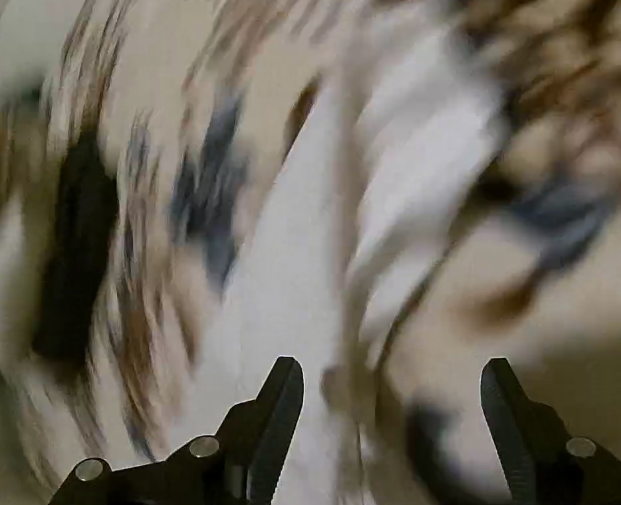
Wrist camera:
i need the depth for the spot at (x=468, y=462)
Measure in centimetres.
Around 11.1 centimetres.
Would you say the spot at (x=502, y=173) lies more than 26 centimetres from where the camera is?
No.
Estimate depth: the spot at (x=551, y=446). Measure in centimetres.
Around 6.5 centimetres.
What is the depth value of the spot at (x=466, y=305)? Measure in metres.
Around 0.116 metres.
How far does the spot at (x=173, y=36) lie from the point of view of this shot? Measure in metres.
Around 0.282 metres.
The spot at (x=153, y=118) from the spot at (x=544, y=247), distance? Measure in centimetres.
Around 27.7 centimetres.
